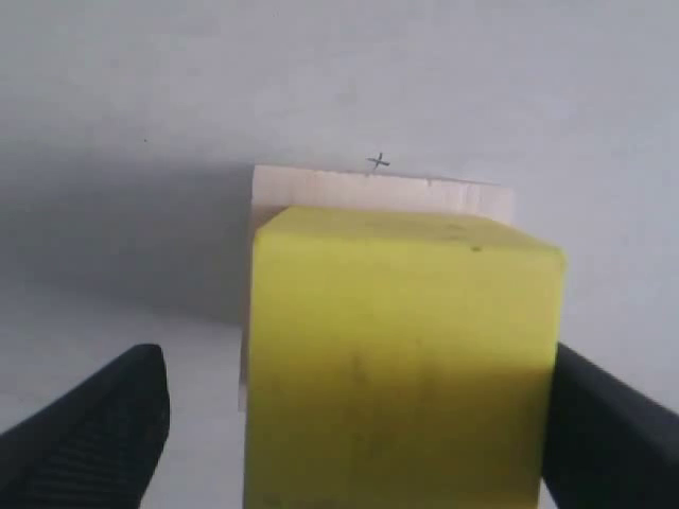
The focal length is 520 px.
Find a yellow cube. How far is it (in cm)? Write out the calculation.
Pixel: (404, 329)
Edge pixels: (249, 357), (552, 368)
Size in pixels = √((552 - 249)² + (368 - 357)²) = 303 px
Real size ≈ 5.8 cm
Depth = focal length × real size / size in pixels = 520 × 5.8 / 303 = 10.0 cm
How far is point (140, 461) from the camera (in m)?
0.103
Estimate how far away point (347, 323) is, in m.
0.100
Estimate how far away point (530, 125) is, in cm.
23.1
